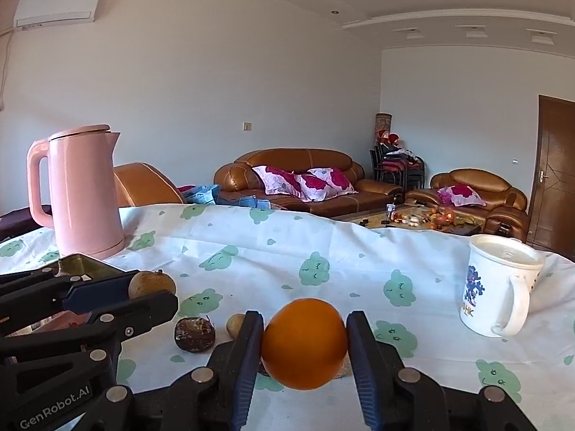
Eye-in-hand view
- 0.64in: is the orange at (305, 337) wider than that?
- yes
- Between the pink kettle at (86, 224) and the orange at (305, 337), what's closest to the camera? Tell me briefly.
- the orange
